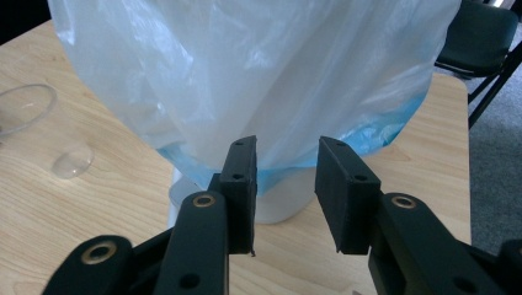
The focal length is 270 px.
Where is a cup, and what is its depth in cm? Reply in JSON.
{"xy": [41, 138], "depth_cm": 26.2}
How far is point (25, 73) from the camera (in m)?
0.457
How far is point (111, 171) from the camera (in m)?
0.320
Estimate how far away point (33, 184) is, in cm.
31.3
